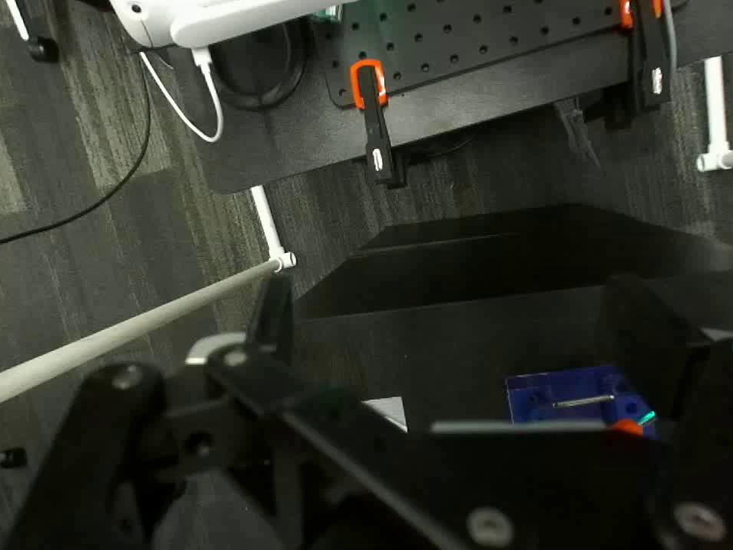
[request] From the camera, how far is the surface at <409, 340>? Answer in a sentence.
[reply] The camera's distance to the surface at <409, 340> comes out to 60.9 cm.
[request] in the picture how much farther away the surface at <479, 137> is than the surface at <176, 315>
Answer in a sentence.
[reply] Compared with the surface at <176, 315>, the surface at <479, 137> is farther from the lens by 44.6 cm.
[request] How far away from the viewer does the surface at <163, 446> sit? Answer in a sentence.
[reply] The surface at <163, 446> appears at a camera distance of 10.9 cm.
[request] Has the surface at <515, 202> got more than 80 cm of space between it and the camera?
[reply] Yes.
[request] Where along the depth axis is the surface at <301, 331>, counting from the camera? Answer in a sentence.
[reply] The camera sees the surface at <301, 331> at a depth of 63.5 cm.
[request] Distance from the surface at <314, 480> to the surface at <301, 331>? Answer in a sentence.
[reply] The vector from the surface at <301, 331> to the surface at <314, 480> has a length of 54.0 cm.
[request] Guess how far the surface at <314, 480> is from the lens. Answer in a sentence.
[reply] The surface at <314, 480> lies at roughly 10.0 cm from the camera.
